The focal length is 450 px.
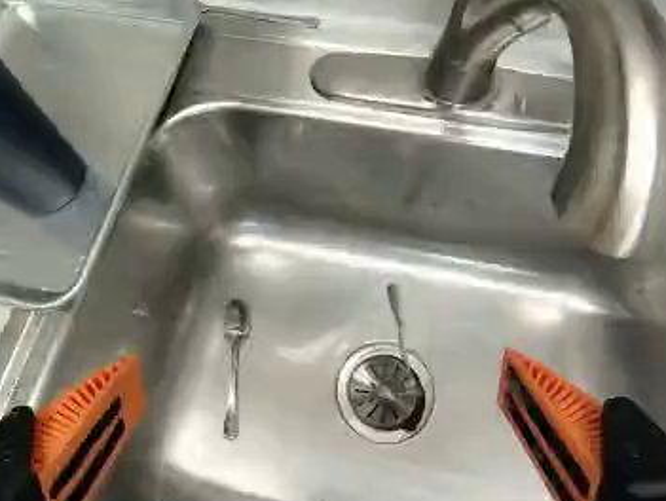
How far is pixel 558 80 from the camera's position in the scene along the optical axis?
0.426 meters

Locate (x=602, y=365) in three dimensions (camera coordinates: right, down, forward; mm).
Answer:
(309, 132, 529)

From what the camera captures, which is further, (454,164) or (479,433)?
(479,433)

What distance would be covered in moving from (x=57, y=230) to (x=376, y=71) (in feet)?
1.036

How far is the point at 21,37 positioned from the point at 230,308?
368 mm

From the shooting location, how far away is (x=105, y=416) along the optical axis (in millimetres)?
150

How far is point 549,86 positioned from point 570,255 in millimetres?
198

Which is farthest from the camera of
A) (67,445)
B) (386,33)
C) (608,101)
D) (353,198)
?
(353,198)

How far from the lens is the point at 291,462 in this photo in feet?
1.675

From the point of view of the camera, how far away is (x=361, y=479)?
0.504 m

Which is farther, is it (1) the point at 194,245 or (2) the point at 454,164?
(1) the point at 194,245

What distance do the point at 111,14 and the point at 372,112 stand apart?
29.6 centimetres

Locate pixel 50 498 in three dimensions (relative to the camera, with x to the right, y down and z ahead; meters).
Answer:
(-0.075, 0.066, 0.117)

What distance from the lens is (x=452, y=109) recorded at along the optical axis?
0.409 meters

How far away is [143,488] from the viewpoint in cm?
46.4

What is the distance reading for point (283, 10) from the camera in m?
0.466

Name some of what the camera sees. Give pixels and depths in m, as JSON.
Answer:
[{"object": "drain", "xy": [380, 399], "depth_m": 0.539}]

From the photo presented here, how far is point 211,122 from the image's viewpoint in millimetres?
438
